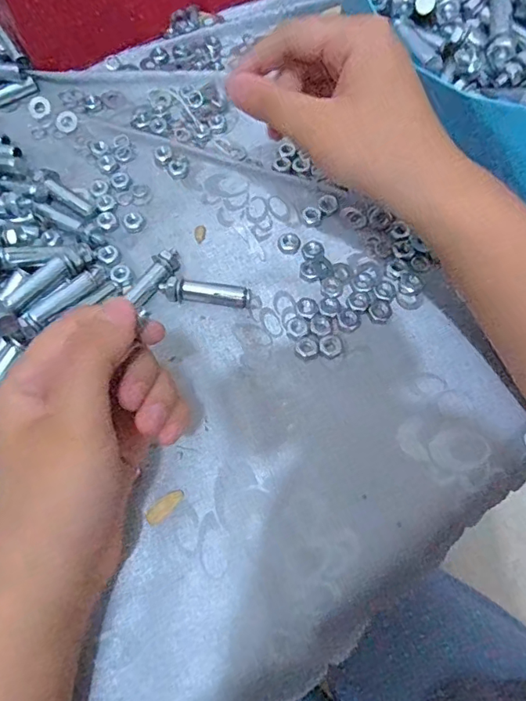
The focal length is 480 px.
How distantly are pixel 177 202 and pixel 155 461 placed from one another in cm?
17.7

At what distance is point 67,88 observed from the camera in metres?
0.374

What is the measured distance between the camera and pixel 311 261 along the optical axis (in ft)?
1.012

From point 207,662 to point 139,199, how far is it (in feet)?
0.903

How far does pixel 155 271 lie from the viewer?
297 millimetres

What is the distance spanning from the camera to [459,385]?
277mm

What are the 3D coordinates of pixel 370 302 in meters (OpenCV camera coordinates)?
(0.066, -0.029, 0.295)

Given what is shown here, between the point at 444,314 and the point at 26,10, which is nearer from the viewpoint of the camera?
the point at 444,314

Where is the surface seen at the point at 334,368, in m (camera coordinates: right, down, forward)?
(0.042, 0.010, 0.281)

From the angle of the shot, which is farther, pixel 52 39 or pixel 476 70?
pixel 52 39

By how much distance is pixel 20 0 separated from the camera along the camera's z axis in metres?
0.349

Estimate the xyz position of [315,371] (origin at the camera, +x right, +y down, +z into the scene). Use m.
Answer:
(0.031, 0.012, 0.280)

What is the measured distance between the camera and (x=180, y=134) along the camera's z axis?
0.351 m

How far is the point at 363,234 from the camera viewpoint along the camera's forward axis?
0.319 metres

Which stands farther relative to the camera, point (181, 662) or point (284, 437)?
point (284, 437)

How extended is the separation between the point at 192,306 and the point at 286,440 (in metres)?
0.100

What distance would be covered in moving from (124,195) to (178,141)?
0.196ft

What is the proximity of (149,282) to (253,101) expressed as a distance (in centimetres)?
11.7

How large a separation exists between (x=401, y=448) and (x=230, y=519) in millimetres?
99

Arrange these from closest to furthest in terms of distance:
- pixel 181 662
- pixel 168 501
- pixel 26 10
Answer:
pixel 181 662 → pixel 168 501 → pixel 26 10

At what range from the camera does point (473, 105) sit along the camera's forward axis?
0.268 metres

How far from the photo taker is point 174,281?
0.291 metres

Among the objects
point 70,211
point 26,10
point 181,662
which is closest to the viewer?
point 181,662
